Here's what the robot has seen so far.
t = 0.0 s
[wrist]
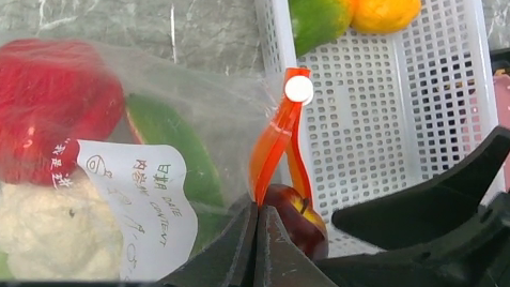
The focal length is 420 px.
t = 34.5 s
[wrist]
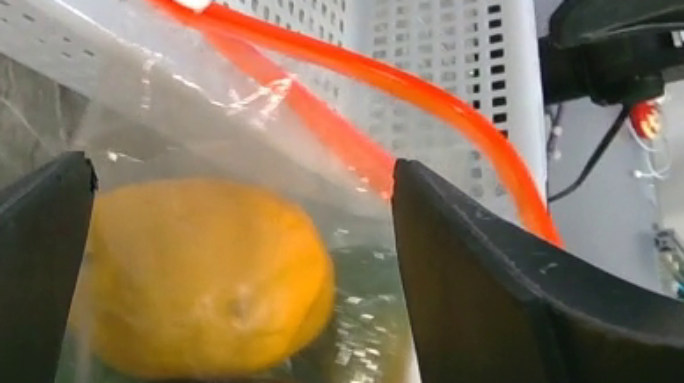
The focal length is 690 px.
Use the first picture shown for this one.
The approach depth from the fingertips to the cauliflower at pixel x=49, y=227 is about 5.8cm.
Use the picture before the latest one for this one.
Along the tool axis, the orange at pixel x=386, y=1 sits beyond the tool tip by 34.0cm.
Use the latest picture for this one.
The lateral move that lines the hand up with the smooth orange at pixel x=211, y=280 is 0.9cm to the left.
